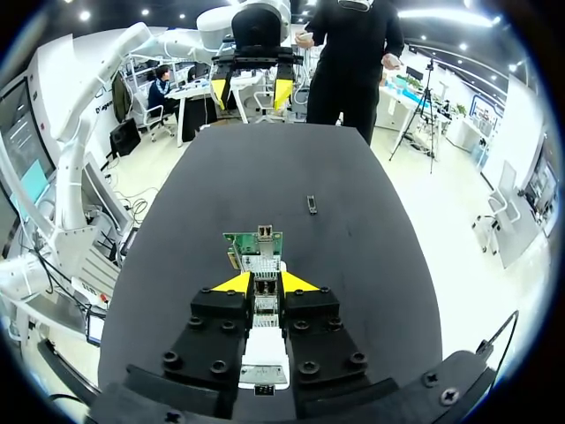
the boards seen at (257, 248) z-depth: 21 centimetres
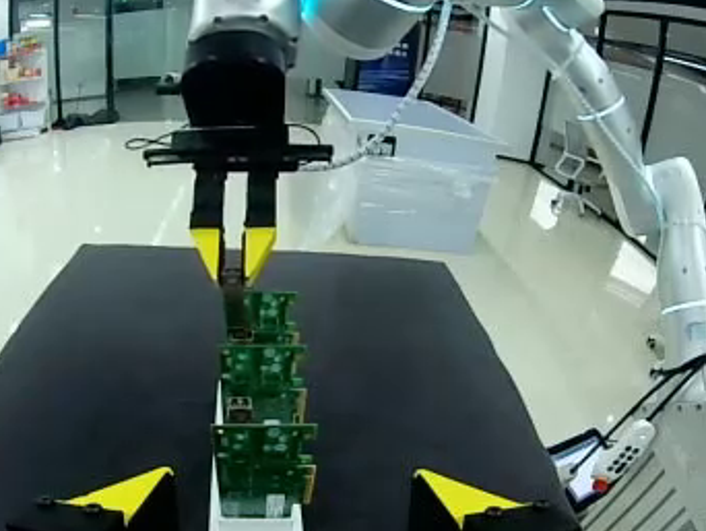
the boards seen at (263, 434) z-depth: 25 centimetres
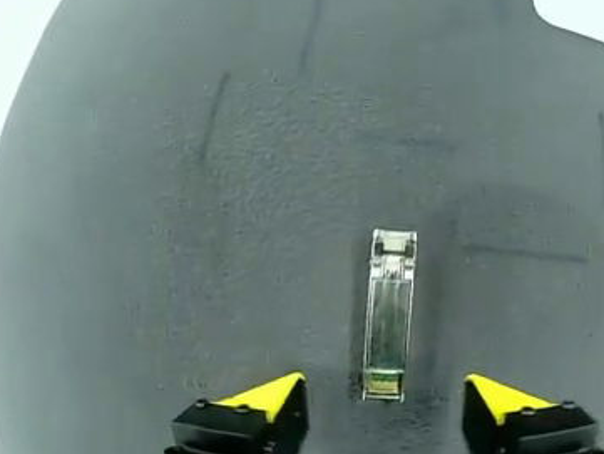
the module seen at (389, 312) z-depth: 11 centimetres
